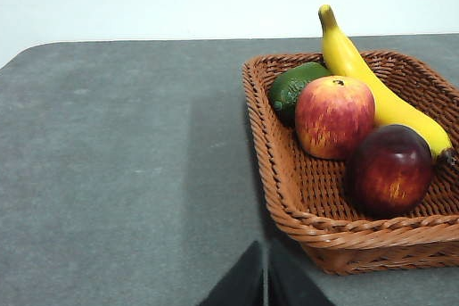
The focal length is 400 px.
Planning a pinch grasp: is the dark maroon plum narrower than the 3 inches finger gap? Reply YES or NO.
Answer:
YES
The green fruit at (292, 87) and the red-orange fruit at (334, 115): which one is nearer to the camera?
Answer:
the red-orange fruit
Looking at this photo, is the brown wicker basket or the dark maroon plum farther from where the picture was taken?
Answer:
the dark maroon plum
